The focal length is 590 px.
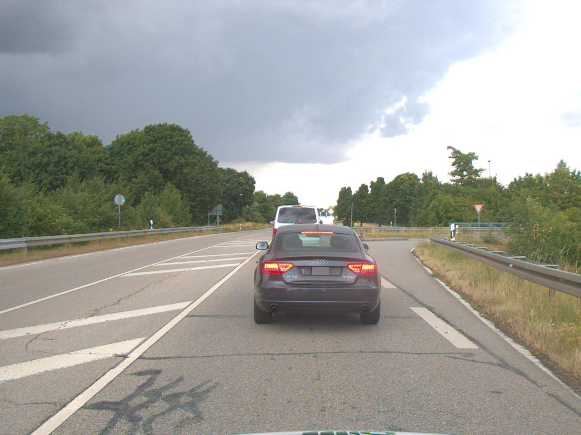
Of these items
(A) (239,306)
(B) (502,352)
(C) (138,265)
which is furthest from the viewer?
(C) (138,265)

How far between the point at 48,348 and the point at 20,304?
151 inches

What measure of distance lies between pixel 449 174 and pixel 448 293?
62209mm

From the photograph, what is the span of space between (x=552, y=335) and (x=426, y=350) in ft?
5.35

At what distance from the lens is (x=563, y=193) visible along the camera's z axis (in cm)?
7650

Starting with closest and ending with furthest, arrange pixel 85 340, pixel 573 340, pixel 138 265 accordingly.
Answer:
pixel 573 340 < pixel 85 340 < pixel 138 265

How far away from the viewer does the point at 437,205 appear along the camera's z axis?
66670mm

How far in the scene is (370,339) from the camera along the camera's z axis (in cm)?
747

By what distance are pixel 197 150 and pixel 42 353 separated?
6384 centimetres

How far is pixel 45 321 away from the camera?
8681mm

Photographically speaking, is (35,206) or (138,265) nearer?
(138,265)

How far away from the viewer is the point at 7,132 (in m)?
69.4

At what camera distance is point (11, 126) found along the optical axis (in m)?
70.7

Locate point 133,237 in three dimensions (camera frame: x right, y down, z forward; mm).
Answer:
(-9260, 1144, 35076)

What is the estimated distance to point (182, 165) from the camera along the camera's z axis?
6683cm

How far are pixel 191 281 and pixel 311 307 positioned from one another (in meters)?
6.92

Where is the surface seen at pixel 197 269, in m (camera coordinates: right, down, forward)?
(-2.66, 1.44, 17.04)

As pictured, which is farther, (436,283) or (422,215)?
(422,215)

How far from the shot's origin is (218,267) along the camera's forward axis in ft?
59.3

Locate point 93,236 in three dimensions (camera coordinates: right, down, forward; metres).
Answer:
(-9.07, 0.85, 27.48)

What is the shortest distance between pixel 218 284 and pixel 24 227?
13.5 metres

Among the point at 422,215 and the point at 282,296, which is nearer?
the point at 282,296

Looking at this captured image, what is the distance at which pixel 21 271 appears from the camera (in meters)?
16.5
